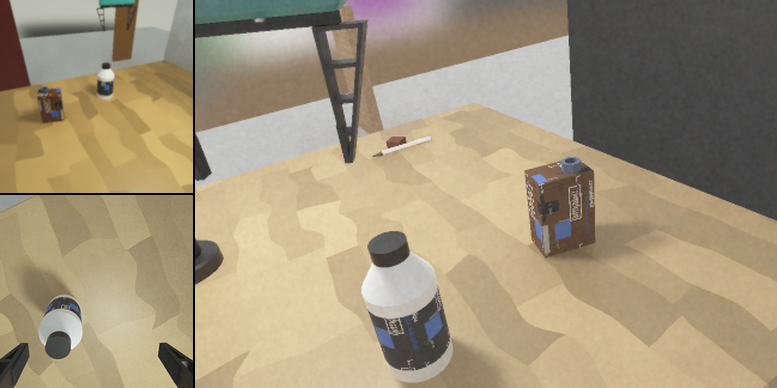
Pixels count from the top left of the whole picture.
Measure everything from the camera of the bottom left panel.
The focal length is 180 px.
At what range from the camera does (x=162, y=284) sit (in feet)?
1.09

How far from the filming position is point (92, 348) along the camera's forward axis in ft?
1.15

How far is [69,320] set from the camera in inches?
9.04

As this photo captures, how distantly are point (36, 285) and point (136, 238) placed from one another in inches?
7.47

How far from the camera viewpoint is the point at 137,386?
385 mm

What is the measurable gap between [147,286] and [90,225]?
148mm

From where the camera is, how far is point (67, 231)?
29.1cm

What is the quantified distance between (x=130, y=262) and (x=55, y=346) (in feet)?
0.63

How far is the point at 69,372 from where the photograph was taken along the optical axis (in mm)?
358

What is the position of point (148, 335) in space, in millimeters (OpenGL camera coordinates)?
(103, -88, -357)

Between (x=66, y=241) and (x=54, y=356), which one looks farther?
(x=66, y=241)

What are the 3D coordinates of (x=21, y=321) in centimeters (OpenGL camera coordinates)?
(-13.7, -5.6, -32.0)

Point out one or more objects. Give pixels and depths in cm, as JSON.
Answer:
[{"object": "bottle", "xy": [61, 327], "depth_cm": 21.9}]

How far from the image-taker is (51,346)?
0.665 feet

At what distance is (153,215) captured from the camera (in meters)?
0.30

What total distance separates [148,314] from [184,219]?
0.576 ft

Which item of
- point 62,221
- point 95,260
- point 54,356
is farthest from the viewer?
point 95,260

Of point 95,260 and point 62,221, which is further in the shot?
point 95,260
